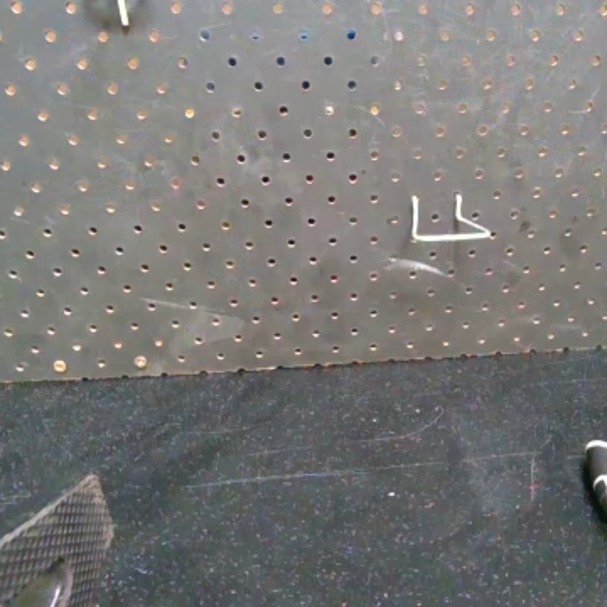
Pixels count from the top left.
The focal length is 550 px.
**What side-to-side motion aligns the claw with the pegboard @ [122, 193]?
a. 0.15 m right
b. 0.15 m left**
b.

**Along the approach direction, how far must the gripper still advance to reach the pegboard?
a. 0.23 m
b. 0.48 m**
a.

